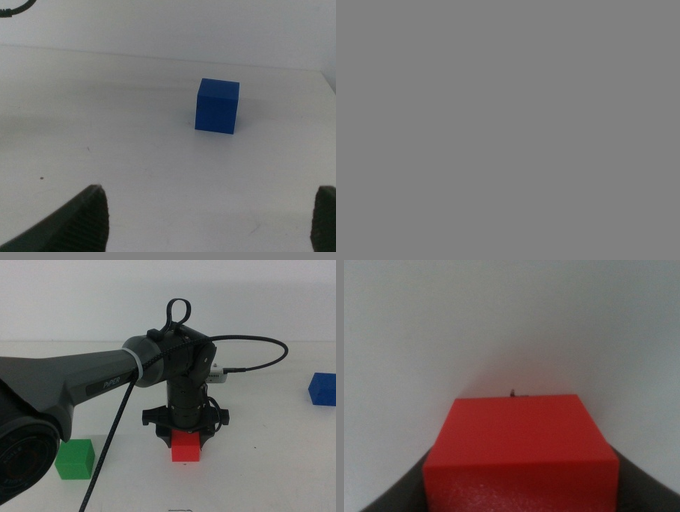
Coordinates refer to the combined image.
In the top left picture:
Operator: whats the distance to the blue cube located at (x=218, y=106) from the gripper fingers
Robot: Approximately 30.6 centimeters.
